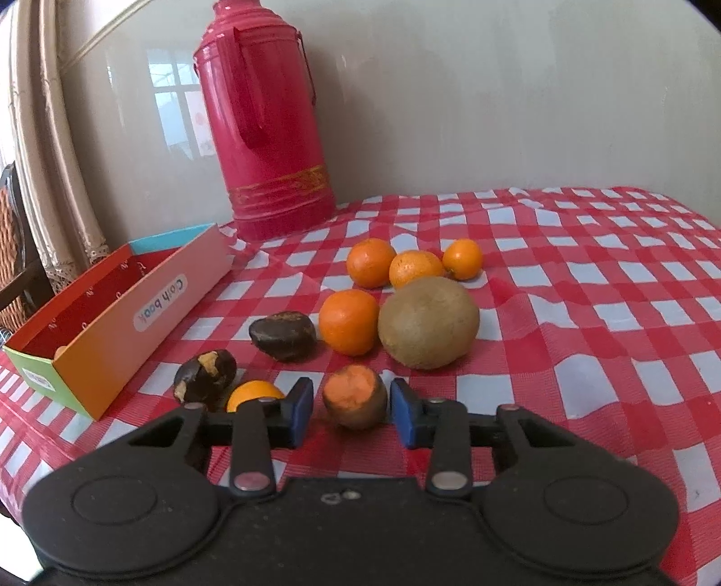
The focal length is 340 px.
(1) Suppose the red flask and the small orange at (x=349, y=314) traded spots. Would the red flask then be nearer the camera than the small orange at (x=349, y=314)? Return JSON.
Solution: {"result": "yes"}
(2) If a robot that mixes up left and right were told to grab the one on the right in this view, which of the kiwi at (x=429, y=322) or the red flask would it grab? Return JSON.
Solution: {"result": "the red flask"}
(3) Counting sideways only, which of the kiwi or the red flask sits farther from the left side of the frame? Return JSON.
Solution: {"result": "the kiwi"}
(4) If the true camera distance of the small orange at (x=349, y=314) were mistakenly recorded as the distance of the red flask, would the recorded value for the red flask be too high or too low? Return JSON.
Solution: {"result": "too low"}
(5) Which way must the camera pan, right or left, for the shallow colourful box at (x=116, y=314) to leave the frame without ever passing the middle? Return JSON.
Solution: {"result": "right"}
(6) A horizontal line sweeps up the photo from the bottom edge. Which of the kiwi or the red flask does it touch first? Return JSON.
Solution: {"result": "the kiwi"}
